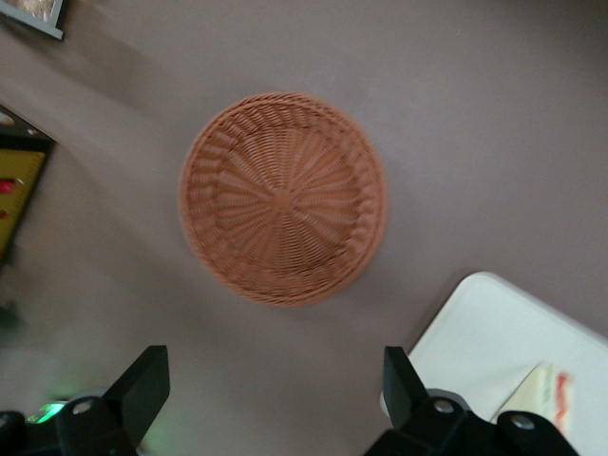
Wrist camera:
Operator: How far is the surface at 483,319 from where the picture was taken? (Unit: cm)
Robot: 53.8 cm
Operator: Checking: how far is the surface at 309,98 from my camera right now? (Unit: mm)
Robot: 478 mm
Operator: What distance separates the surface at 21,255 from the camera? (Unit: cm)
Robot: 65.4 cm
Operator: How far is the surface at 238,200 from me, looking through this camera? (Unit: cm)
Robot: 56.2 cm
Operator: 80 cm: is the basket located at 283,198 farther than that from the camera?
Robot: Nope
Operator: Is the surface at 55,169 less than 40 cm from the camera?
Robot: Nope
